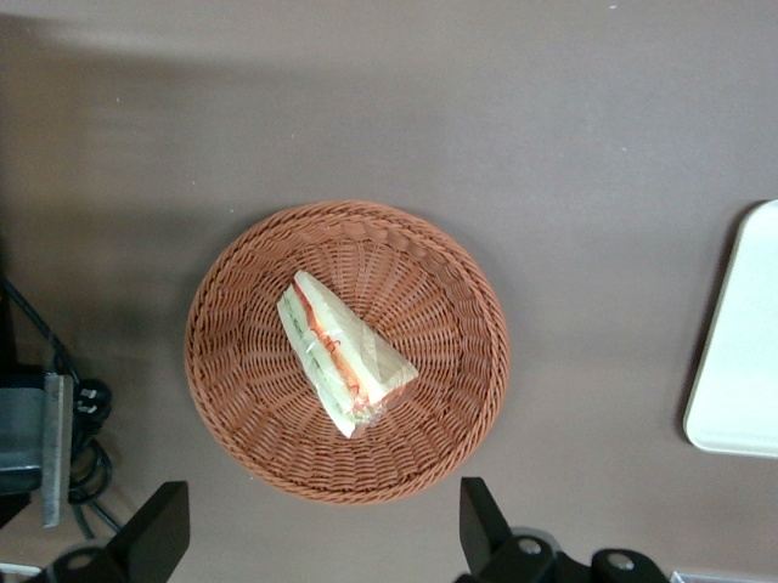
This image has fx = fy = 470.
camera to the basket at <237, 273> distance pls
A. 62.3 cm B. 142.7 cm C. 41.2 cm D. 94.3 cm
C.
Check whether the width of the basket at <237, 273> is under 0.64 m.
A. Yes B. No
A.
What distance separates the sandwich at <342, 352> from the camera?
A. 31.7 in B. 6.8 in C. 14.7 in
C.
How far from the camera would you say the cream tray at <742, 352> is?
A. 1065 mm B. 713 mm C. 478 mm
C.
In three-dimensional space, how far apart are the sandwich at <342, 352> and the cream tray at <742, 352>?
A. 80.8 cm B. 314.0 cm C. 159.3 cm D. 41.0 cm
D.
